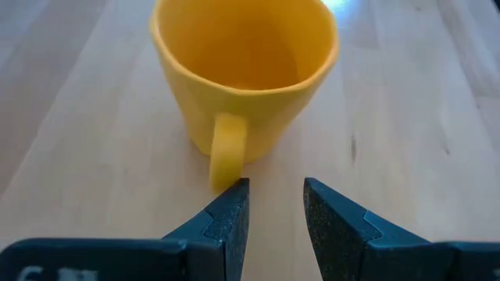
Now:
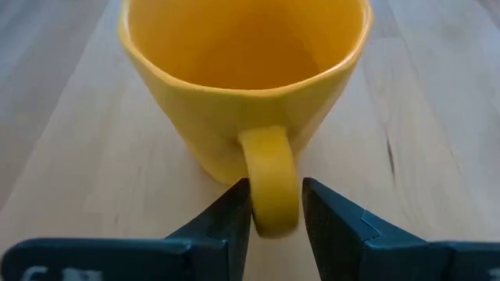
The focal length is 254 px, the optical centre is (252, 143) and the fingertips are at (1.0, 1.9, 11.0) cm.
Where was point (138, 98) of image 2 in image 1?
[149, 70]
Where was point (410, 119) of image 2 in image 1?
[372, 120]
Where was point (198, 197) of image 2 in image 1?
[187, 164]
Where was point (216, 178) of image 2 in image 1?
[201, 151]
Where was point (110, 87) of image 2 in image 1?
[124, 57]
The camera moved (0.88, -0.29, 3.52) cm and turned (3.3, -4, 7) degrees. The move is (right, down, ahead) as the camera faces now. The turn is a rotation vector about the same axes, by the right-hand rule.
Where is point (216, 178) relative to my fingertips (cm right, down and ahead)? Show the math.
In image 1: (201, 151)
Lens distortion: small
Corrected for the turn = (201, 151) rotated by (-3.3, 4, -7) degrees = (221, 171)
Shift in y = 171 - 178 = -7 px, too small to triangulate
Depth by eye ≈ 15.5 cm
Right of the camera = (x - centre x) * depth / focal length = (216 - 252) * 15.5 / 254 = -2.2 cm
Down from the camera = (y - centre y) * depth / focal length = (178 - 143) * 15.5 / 254 = 2.1 cm
Offset = (right, down, depth) - fingertips = (-2.2, 2.1, 15.5) - (1.0, 1.9, 11.0) = (-3.2, 0.2, 4.5) cm
Between the fingers? no
